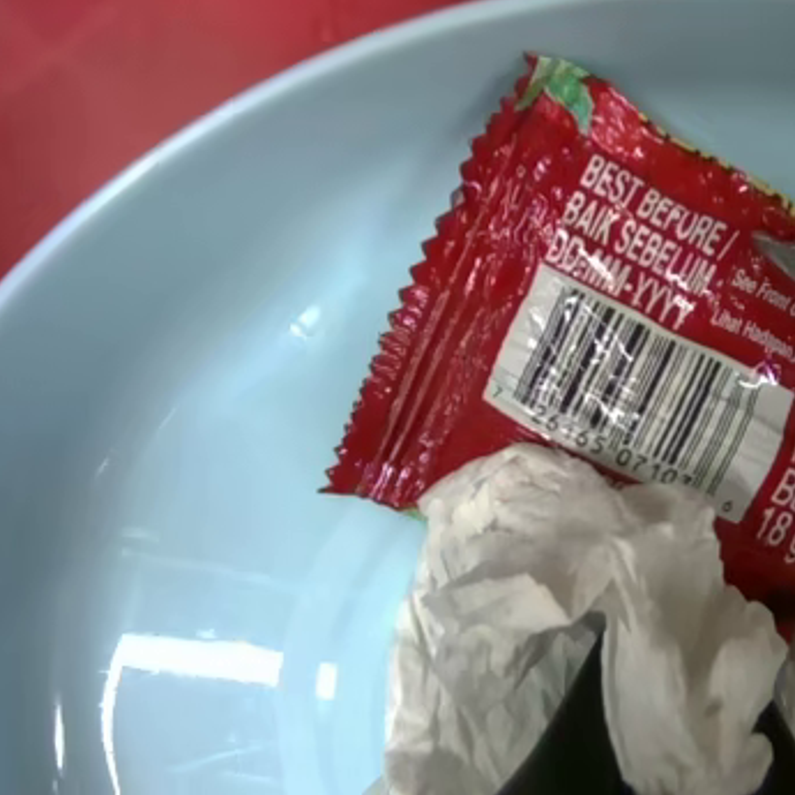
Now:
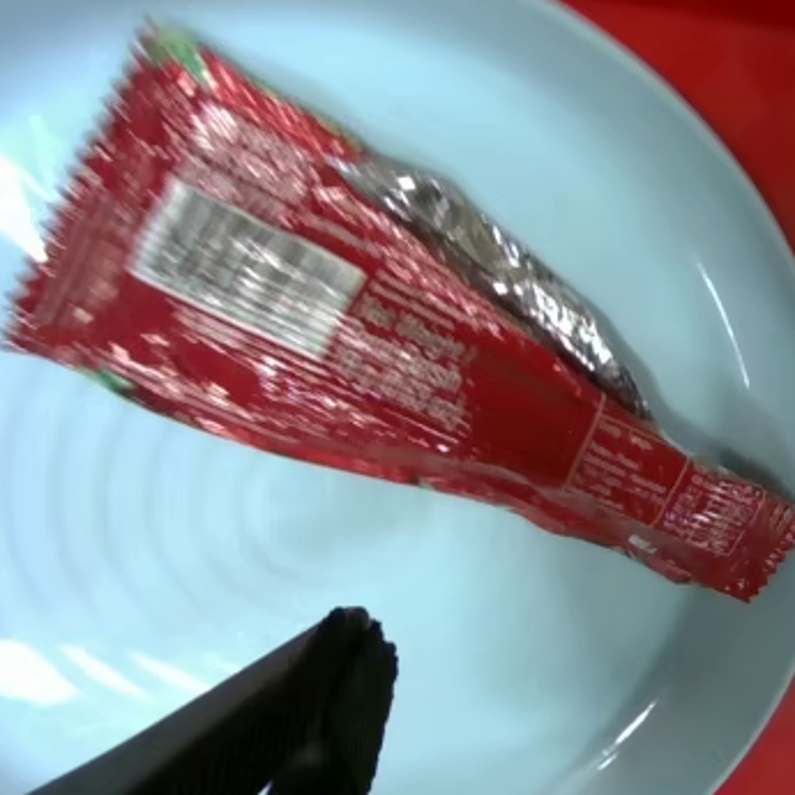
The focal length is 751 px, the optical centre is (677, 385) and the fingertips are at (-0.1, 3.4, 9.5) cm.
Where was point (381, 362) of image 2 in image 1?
out of view
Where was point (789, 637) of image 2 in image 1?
out of view
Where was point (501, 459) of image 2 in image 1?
out of view
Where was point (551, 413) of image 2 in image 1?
out of view
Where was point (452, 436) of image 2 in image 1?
out of view
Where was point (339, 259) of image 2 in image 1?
[761, 375]
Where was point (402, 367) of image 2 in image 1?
out of view
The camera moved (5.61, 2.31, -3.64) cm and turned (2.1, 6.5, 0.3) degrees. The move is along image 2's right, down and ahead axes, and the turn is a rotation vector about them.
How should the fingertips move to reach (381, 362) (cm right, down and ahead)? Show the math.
In image 1: out of view, so can't triangulate
Depth by eye: about 12.6 cm
Right of the camera = (x - centre x) * depth / focal length = (381 - 677) * 12.6 / 751 = -5.0 cm
Down from the camera = (y - centre y) * depth / focal length = (362 - 385) * 12.6 / 751 = -0.4 cm
Offset = (right, down, depth) - fingertips = (-5.0, -0.4, 12.6) - (-0.1, 3.4, 9.5) = (-4.9, -3.8, 3.1) cm
If I closed now, would that point be between the fingertips? no
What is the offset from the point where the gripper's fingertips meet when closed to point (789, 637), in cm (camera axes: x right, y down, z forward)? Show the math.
In image 1: out of view, so can't triangulate
Depth by eye: about 15.7 cm
Right of the camera = (x - centre x) * depth / focal length = (789 - 677) * 15.7 / 751 = 2.3 cm
Down from the camera = (y - centre y) * depth / focal length = (637 - 385) * 15.7 / 751 = 5.3 cm
Offset = (right, down, depth) - fingertips = (2.3, 5.3, 15.7) - (-0.1, 3.4, 9.5) = (2.4, 1.9, 6.2) cm
If I closed now, would that point be between the fingertips? no
